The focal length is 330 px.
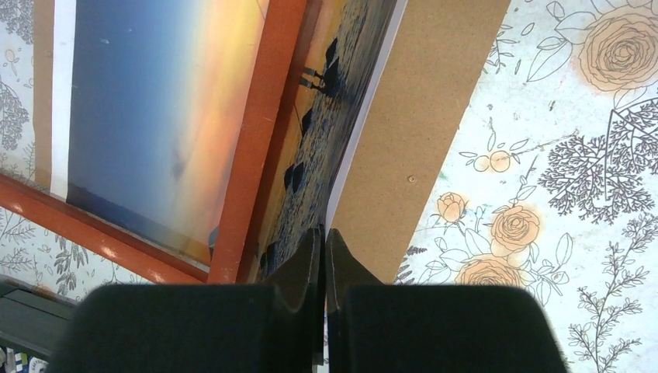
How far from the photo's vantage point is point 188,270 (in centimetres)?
24.5

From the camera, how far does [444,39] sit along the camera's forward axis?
18.2 cm

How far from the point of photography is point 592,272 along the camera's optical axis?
0.648ft

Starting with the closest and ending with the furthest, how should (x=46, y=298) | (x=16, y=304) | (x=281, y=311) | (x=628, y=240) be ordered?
(x=281, y=311) → (x=628, y=240) → (x=16, y=304) → (x=46, y=298)

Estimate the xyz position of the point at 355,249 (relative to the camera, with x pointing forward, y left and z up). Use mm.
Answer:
(224, -17, -40)

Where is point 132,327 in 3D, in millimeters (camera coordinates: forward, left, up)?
(32, 19, -13)

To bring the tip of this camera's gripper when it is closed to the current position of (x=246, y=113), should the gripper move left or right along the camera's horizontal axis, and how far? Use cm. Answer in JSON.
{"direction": "left", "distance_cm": 4.8}

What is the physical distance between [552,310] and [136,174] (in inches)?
11.99

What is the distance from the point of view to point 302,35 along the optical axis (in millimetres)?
184

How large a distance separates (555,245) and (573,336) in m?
0.064

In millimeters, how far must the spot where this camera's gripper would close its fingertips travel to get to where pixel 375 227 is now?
75

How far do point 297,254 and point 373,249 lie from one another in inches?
4.78

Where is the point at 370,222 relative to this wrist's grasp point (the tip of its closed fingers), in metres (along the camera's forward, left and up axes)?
(0.068, -0.028, -0.002)

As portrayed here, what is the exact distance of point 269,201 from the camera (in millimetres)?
224

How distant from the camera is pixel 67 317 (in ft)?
0.949

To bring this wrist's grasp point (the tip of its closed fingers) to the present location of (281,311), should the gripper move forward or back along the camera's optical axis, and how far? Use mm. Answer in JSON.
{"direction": "back", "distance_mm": 110}

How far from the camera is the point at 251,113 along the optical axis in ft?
0.643

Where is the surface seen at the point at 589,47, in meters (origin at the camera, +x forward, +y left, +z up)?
(0.171, -0.134, 0.074)

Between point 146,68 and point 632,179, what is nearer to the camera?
point 632,179

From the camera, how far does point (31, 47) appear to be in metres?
0.251

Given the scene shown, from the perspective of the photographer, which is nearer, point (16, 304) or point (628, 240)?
point (628, 240)

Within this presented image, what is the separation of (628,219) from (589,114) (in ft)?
0.211

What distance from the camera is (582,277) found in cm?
20.0

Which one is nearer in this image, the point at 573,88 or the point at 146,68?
the point at 573,88

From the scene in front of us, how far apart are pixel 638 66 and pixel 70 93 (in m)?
0.363

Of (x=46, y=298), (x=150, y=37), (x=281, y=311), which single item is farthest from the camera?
(x=46, y=298)

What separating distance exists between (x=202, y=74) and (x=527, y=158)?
208 millimetres
